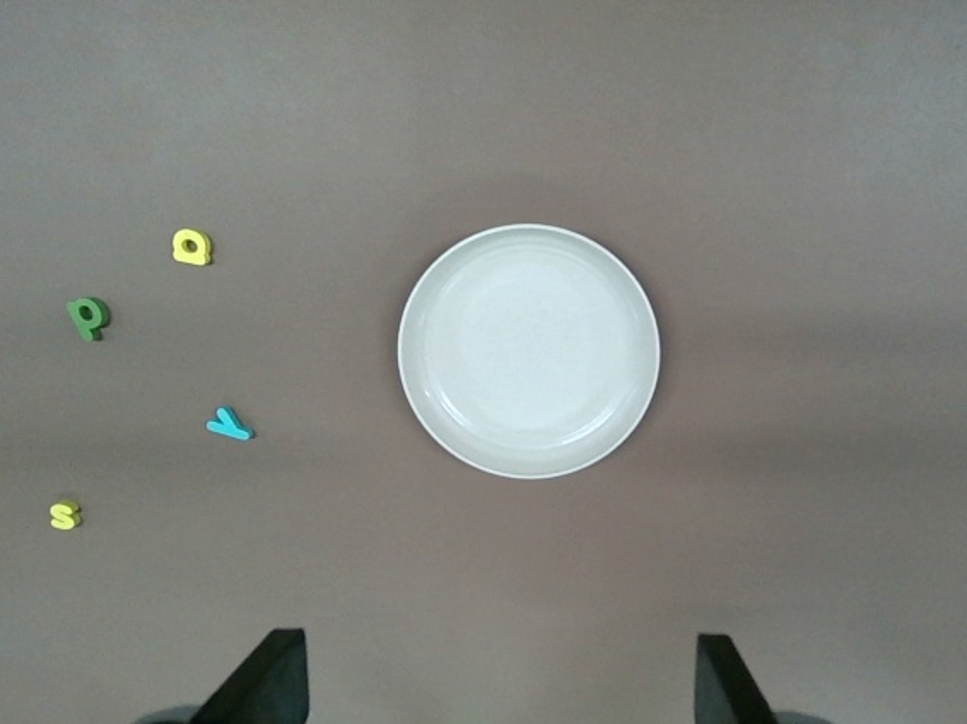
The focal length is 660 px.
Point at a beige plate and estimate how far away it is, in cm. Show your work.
Location: (528, 352)
Edges: (397, 351), (660, 351)
Span in pixels = 660 - 397 = 263 px
Actual span: about 19.9 cm
Depth = focal length * actual span / span in pixels = 660 * 19.9 / 263 = 49.9 cm
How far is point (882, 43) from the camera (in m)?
0.449
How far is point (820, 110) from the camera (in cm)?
46.3
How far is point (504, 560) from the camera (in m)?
0.587
